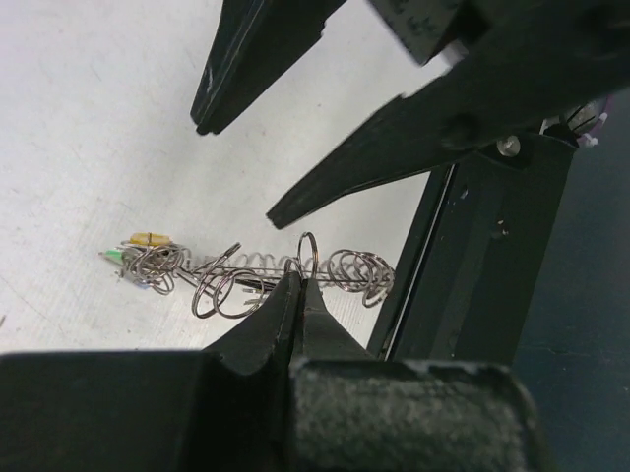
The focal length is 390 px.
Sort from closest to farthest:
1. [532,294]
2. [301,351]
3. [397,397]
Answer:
[397,397]
[301,351]
[532,294]

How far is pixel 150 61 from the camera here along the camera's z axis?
417mm

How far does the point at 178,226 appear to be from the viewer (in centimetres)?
40.0

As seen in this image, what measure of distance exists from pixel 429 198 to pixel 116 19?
39.9cm

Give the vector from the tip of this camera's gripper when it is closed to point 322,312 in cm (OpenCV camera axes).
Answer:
(0.8, 0.2, -4.4)

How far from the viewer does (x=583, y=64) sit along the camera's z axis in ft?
0.228

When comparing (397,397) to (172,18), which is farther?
(172,18)

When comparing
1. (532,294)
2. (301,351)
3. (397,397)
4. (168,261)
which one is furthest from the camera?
(532,294)

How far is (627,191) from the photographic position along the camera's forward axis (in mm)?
480

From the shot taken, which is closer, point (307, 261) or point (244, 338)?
point (244, 338)

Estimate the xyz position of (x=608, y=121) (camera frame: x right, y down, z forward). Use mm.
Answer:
(378, -152, 488)

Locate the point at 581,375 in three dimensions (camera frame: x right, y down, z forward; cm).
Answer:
(31.0, 15.6, 44.2)

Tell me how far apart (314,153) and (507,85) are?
0.361m

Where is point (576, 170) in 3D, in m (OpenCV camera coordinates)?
(0.326, -0.087, 0.474)

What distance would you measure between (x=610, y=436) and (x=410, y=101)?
0.534 metres

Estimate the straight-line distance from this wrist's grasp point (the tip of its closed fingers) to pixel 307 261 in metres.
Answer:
0.265

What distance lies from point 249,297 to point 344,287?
3.93 inches

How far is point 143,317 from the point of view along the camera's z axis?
38.5cm

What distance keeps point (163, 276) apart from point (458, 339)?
0.321 meters

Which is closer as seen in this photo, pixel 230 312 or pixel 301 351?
pixel 301 351

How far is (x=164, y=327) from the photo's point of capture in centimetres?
38.6

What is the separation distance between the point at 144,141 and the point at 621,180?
57.2 cm

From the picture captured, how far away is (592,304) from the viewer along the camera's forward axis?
17.90 inches

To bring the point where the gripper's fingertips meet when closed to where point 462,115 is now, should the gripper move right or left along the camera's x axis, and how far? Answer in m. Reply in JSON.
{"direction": "right", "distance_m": 0.038}

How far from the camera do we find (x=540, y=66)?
73mm

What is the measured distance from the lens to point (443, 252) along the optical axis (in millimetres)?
437

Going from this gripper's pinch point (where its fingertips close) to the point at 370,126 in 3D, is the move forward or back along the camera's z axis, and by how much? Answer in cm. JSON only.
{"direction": "back", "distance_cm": 4.9}
